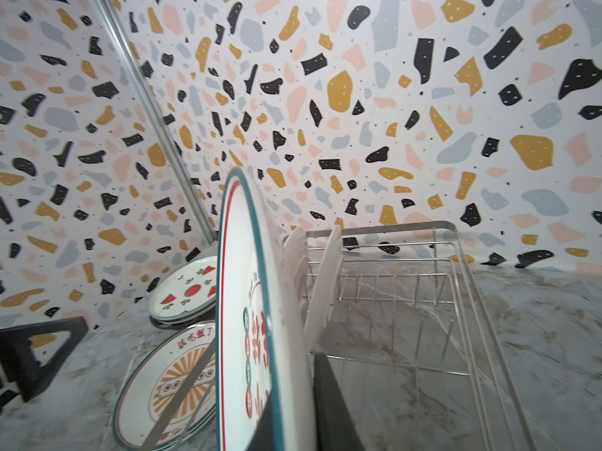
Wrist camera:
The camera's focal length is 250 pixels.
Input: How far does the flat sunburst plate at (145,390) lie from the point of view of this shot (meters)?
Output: 0.411 m.
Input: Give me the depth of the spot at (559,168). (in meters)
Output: 0.367 m.
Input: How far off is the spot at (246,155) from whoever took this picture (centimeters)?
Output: 68.0 cm.
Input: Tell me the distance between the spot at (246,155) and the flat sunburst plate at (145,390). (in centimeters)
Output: 51.2 cm.
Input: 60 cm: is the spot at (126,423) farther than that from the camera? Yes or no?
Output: No.
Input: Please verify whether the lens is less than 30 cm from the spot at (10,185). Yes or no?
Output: No.
